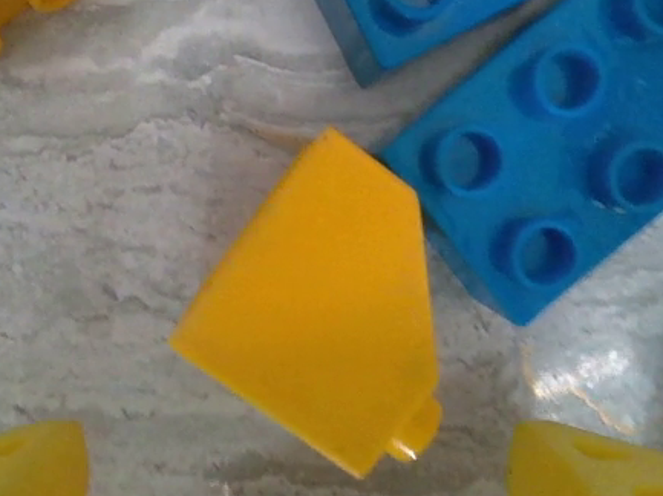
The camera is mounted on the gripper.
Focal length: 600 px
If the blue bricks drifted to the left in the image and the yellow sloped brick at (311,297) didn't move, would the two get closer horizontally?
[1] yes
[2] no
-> 1
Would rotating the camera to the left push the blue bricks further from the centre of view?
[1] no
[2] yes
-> 2
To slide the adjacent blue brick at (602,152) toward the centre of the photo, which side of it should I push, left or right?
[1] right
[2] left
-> 1
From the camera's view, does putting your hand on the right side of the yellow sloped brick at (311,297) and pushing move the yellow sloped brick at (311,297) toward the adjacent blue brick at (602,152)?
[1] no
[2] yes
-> 1
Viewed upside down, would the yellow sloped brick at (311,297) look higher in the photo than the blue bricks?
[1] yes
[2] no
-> 1
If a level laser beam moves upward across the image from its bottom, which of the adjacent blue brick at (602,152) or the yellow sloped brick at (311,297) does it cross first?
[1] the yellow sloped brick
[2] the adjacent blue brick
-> 1
